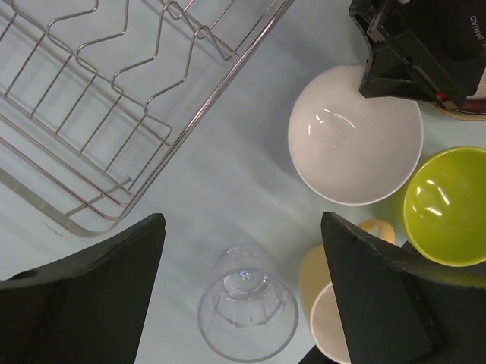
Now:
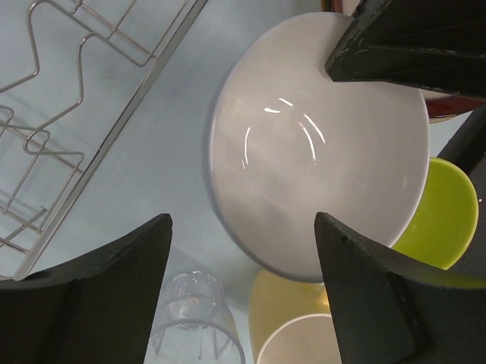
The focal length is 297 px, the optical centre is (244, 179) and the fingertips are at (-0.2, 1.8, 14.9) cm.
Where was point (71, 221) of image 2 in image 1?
[153, 188]
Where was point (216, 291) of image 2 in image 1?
[267, 264]
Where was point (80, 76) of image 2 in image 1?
[188, 60]
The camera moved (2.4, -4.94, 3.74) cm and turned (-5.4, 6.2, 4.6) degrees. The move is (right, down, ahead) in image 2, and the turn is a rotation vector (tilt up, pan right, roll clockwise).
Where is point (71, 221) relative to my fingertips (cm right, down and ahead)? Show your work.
Same point in image 1: (153, 188)
Lens distortion: small
Without the rotation = (153, 188) rotated by (5.4, -6.2, -4.6) degrees = (116, 169)
Shift in y = 169 − 221 = -52 px
Pixels from centre = 169 − 179 = -10 px
Depth = (focal length × move down − pixels from centre × move ahead) ÷ shift = (297 × (-4.94) − (-10) × 3.74) ÷ (-52) = (-1467.18 − (-37.4)) ÷ (-52) = -1429.78 ÷ (-52) = 27.5 cm
Right of the camera ≈ -16.2 cm
Down from the camera ≈ 3.9 cm
Offset = (right, down, depth) − fingertips = (-16.2, 3.9, 27.5) − (-0.2, 1.8, 14.9) = (-16.0, 2.1, 12.6) cm
Between the fingers? no
